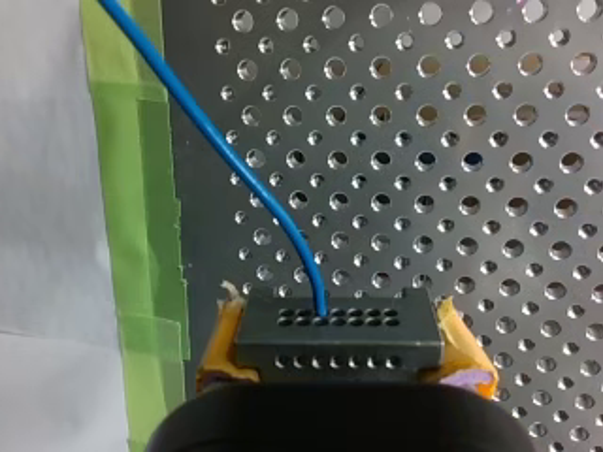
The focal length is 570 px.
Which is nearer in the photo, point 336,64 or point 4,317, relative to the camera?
point 336,64

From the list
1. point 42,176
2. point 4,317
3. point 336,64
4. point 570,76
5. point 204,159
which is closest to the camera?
point 570,76

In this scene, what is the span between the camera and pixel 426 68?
23.9cm

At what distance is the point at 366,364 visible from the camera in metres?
0.10

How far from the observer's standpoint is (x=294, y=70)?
0.25 meters

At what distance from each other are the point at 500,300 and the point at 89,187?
0.709 feet

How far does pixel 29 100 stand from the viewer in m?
0.30

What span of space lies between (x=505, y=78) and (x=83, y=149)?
0.21 metres

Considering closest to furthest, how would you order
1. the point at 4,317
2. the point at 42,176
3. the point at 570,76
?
the point at 570,76, the point at 42,176, the point at 4,317

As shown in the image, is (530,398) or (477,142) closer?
(477,142)

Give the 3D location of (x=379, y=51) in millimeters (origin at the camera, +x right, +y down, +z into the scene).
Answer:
(33, -73, 240)

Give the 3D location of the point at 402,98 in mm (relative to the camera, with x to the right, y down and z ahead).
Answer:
(44, -55, 246)

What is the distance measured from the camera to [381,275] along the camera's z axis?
0.28 meters

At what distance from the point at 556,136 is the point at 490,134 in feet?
0.09

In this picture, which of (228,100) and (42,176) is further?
(42,176)

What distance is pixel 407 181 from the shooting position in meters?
0.26

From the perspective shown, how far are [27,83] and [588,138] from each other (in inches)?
10.41

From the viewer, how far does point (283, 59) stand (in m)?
0.25

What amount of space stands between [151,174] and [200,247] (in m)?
0.04

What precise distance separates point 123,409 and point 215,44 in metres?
0.23

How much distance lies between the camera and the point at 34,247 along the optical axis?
332 millimetres

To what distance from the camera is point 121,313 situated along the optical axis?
1.068 ft

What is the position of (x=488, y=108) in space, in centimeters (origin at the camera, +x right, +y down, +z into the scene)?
(7.9, -4.9, 23.7)
